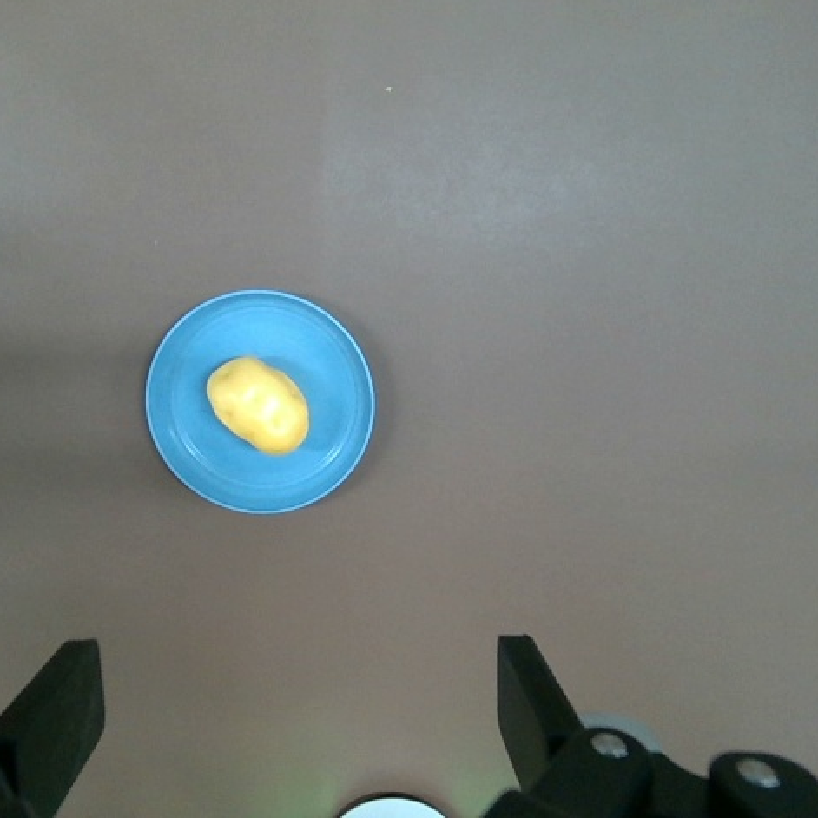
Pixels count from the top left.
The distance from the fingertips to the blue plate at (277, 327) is 43.1cm.
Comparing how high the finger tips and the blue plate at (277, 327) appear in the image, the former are lower.
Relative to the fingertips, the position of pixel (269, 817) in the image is lower.
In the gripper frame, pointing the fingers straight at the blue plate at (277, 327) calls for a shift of 4.3cm left and 7.7cm up.
